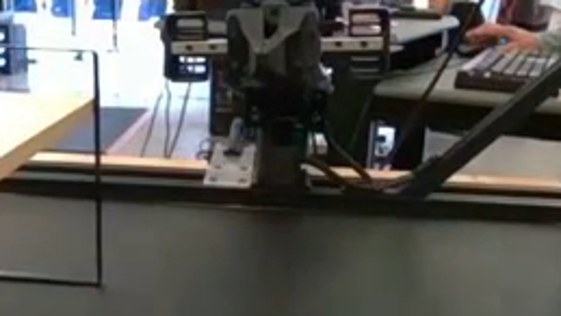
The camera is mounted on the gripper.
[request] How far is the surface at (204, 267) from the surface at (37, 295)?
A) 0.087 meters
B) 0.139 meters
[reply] B
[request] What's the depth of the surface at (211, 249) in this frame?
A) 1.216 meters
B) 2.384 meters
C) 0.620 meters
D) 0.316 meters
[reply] C
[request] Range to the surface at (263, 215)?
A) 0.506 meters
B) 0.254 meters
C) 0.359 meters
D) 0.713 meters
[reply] D
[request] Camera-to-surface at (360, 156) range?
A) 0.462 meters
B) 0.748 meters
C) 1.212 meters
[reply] C
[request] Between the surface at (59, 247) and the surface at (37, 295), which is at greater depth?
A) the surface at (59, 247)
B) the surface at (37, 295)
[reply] A
